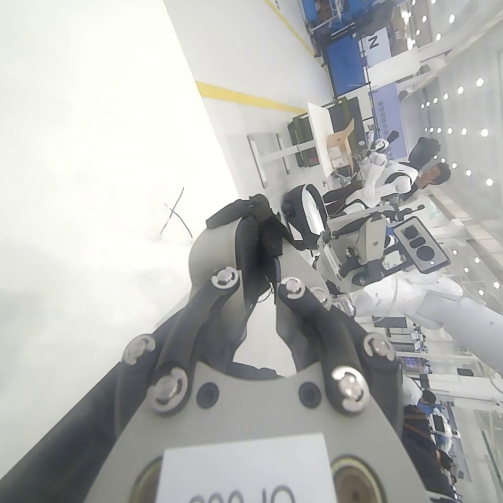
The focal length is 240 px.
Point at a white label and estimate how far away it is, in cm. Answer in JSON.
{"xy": [243, 472], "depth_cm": 4.7}
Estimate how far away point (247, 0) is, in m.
2.563
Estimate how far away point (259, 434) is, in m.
0.053
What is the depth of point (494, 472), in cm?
400.5
